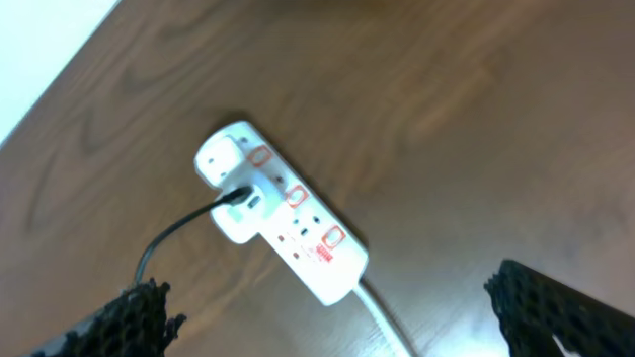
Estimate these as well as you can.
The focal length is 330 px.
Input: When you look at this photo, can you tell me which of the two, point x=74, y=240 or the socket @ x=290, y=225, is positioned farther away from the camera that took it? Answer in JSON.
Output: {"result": "point x=74, y=240"}
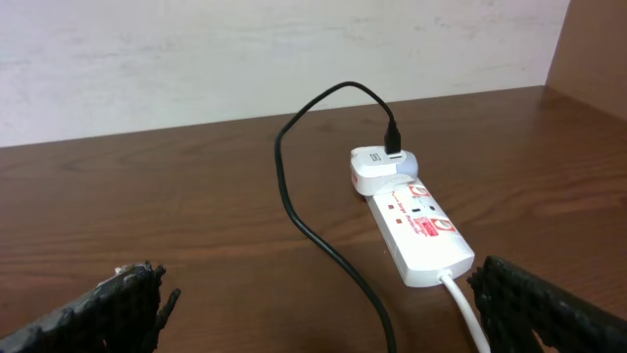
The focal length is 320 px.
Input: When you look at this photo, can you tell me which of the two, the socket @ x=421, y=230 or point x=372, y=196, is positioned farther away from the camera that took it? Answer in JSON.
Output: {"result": "point x=372, y=196"}
